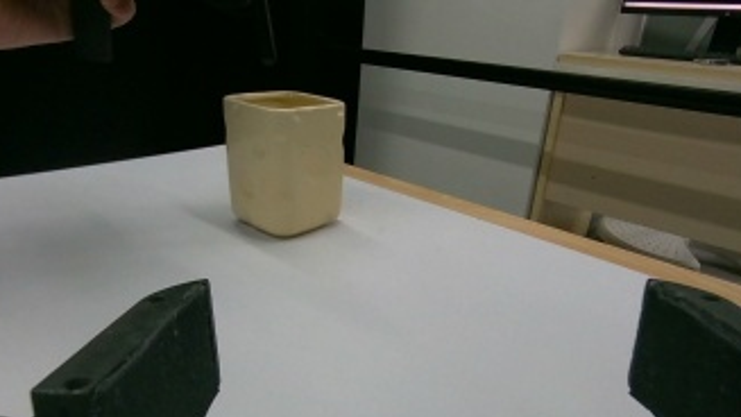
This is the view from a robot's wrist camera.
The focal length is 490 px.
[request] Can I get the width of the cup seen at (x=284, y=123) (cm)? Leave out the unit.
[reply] 9.4
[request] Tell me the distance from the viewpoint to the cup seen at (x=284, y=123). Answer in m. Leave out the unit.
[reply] 0.376
